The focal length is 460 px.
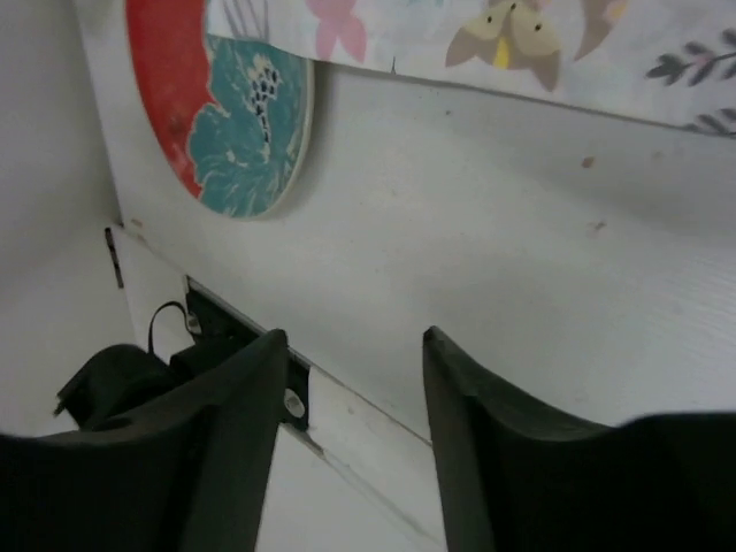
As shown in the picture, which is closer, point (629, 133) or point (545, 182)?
point (629, 133)

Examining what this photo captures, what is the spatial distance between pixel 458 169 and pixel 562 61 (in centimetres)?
6.7

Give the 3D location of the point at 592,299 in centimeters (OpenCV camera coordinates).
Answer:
(10.1, 0.9, 20.5)

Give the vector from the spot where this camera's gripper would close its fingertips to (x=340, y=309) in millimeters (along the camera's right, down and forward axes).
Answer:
(-16, 3, 182)

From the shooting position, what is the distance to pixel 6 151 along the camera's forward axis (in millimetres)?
489

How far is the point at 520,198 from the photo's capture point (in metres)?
0.212

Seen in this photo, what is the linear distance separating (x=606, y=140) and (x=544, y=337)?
0.098 m

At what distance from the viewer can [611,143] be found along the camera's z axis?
178mm

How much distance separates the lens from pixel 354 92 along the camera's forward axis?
256 mm

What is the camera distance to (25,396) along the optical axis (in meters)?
0.607

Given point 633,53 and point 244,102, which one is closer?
point 633,53

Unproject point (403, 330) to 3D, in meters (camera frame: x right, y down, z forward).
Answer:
(0.021, 0.033, 0.296)

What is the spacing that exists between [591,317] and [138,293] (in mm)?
583

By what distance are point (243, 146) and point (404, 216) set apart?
0.477 ft

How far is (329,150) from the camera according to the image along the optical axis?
0.935ft

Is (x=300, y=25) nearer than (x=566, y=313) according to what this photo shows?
No

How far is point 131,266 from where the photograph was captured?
595mm

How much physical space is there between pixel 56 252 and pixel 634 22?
637mm

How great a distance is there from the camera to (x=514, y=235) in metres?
0.220

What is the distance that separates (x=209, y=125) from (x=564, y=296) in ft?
0.933

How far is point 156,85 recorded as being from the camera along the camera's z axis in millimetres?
369

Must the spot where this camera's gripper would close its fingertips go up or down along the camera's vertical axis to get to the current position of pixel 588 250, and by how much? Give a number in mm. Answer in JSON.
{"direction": "up", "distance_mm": 32}

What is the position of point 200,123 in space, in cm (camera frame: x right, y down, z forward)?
(-13.3, -12.2, 35.5)

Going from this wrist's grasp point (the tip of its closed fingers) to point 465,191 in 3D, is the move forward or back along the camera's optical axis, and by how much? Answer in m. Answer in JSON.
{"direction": "forward", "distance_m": 0.081}

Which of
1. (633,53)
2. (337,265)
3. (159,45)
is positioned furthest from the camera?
(159,45)

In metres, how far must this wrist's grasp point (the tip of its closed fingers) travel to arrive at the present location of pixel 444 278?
0.121

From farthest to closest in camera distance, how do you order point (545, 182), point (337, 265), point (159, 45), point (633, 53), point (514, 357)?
1. point (159, 45)
2. point (337, 265)
3. point (514, 357)
4. point (545, 182)
5. point (633, 53)
